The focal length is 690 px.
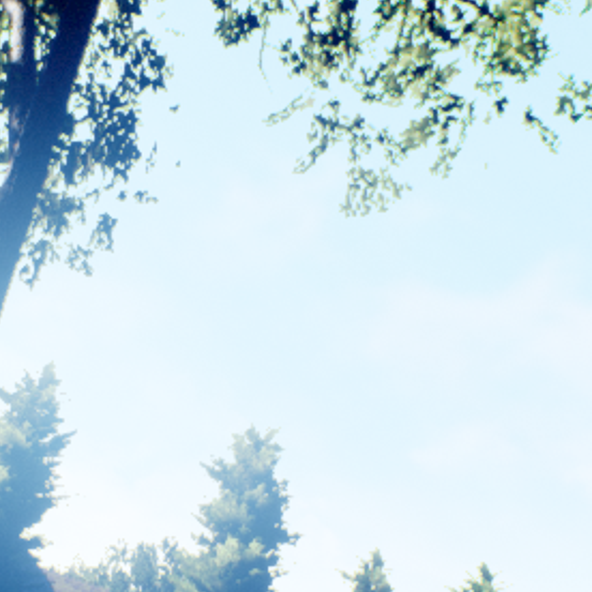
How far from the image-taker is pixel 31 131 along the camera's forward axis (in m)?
8.76

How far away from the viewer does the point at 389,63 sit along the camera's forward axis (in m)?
13.3

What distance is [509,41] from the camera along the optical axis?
15.5m

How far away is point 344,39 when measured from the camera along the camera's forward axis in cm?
1357

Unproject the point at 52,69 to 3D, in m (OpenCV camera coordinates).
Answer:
(-3.22, -2.89, 9.00)

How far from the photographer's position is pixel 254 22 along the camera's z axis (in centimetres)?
1224

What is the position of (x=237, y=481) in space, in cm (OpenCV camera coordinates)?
(-244, 754, 2684)

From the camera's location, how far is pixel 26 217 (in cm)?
855

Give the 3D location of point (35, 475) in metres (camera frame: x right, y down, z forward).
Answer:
(-8.42, 5.81, 20.43)

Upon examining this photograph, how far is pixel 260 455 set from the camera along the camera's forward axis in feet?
88.9

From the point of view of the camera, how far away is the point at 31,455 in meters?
20.4

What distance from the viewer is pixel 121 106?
12.5 metres
